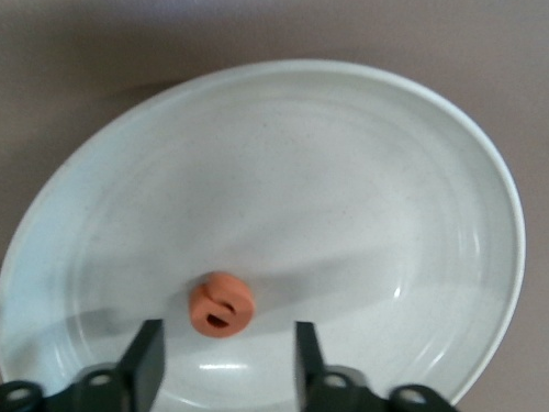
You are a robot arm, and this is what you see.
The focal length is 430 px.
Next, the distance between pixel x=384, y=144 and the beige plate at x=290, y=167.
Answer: 3.6cm.
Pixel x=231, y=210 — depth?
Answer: 16.0cm.
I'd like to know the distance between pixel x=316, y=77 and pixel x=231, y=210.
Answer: 5.8cm.
